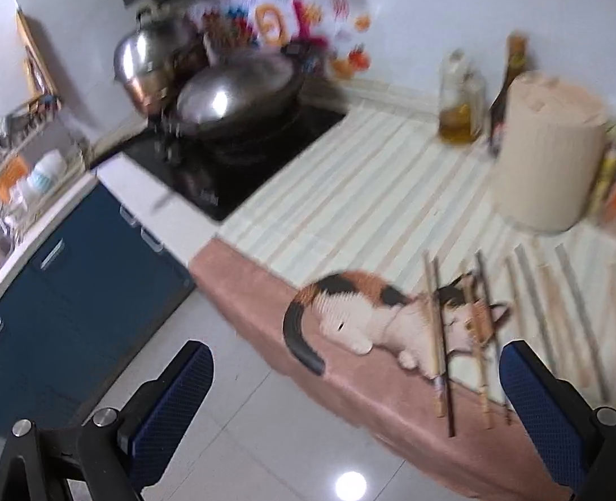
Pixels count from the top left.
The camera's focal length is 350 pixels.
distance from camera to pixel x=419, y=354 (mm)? 388 mm
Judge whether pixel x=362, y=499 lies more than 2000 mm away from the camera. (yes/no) no
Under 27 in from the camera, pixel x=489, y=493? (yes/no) yes
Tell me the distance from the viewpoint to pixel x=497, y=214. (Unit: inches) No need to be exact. 19 in
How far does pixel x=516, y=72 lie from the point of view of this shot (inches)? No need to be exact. 17 in
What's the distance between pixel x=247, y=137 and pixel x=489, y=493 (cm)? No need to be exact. 74 cm
